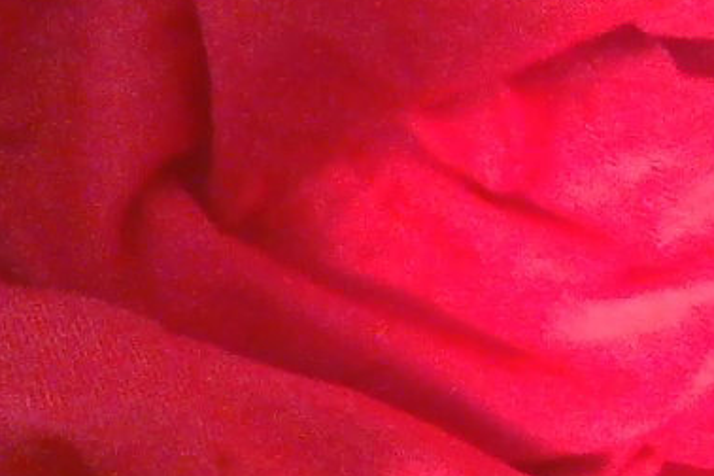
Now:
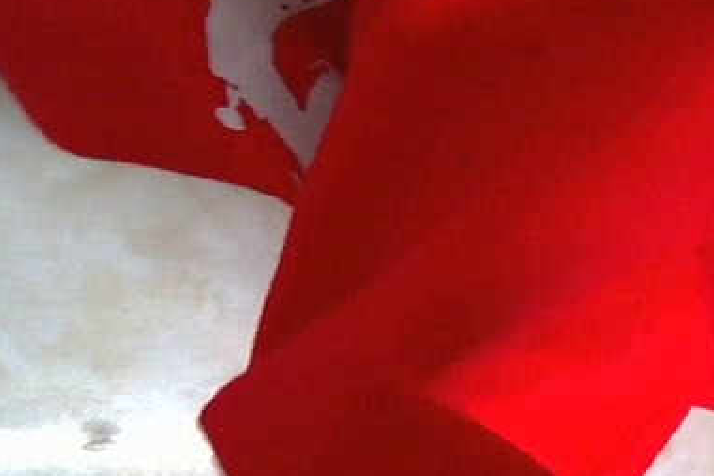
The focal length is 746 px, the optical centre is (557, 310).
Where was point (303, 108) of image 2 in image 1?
out of view
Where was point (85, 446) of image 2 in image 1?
out of view
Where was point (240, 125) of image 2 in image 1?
out of view
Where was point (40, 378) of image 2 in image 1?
out of view
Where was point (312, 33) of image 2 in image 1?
out of view
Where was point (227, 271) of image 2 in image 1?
out of view
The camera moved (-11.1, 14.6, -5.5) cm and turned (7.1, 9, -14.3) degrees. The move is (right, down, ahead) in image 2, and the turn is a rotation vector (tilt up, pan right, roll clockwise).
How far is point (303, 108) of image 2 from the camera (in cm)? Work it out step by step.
Match in image 1: out of view, so can't triangulate
Estimated depth ≈ 15.6 cm
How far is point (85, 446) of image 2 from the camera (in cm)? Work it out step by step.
Match in image 1: out of view, so can't triangulate
Estimated depth ≈ 17.0 cm
